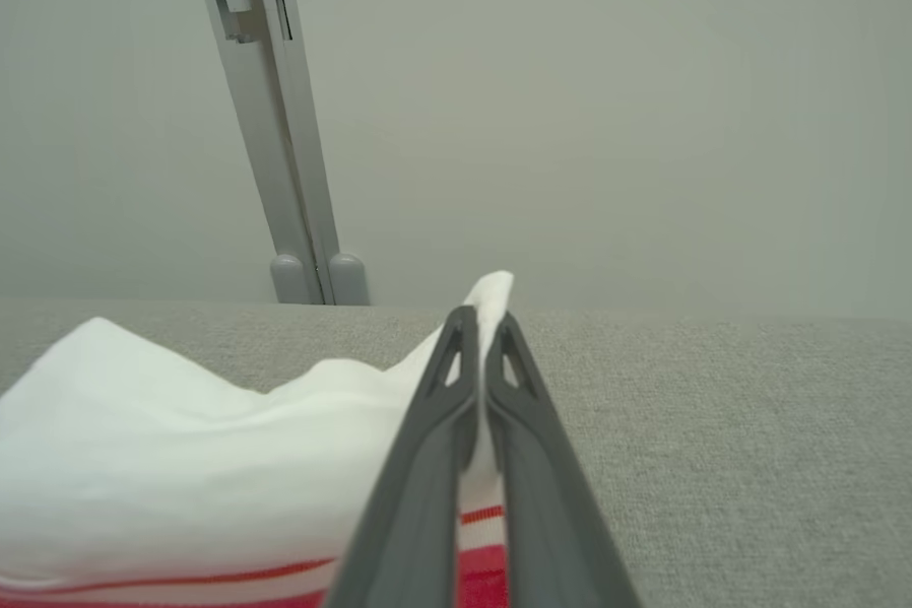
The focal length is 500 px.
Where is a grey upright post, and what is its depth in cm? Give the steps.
Location: (271, 111)
Endpoints: (238, 120), (313, 102)
Size in the image = √((313 - 238)² + (120 - 102)²) = 77 px
Physical size ≈ 7.9 cm
Distance = focal length · physical size / size in the image = 500 · 7.9 / 77 = 51.3 cm
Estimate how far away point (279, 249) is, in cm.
58.0
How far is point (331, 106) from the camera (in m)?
0.487
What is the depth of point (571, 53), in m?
0.454
